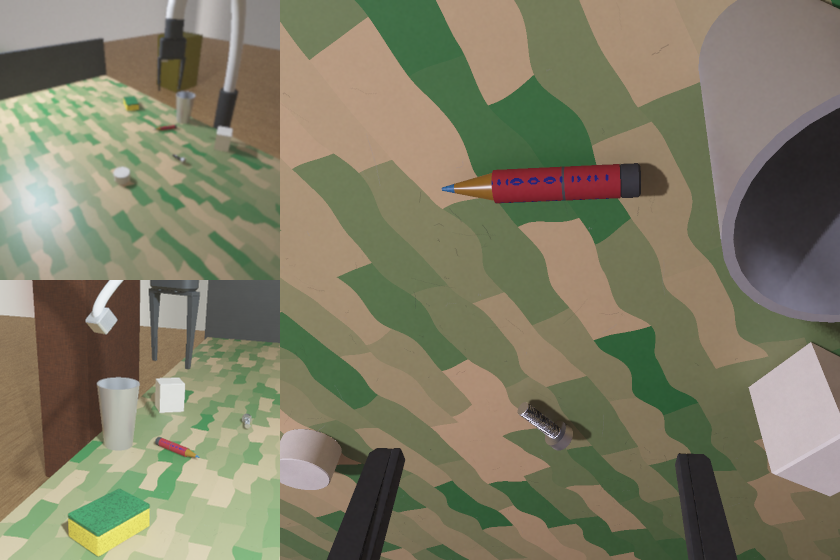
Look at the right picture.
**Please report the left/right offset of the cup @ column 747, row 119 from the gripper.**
2.0 inches to the right

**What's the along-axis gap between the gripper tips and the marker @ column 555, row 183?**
5.5 inches

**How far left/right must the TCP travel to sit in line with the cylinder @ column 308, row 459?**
7.2 inches to the left

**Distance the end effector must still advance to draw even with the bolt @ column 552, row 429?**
5.5 inches

